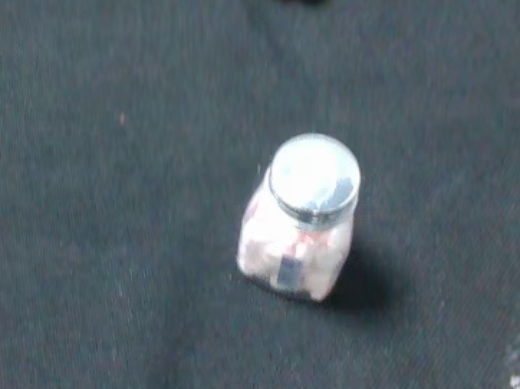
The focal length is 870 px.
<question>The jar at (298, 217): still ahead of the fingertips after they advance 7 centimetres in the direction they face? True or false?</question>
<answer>true</answer>
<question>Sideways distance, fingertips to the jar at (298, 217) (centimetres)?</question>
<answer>3.7 centimetres right.</answer>
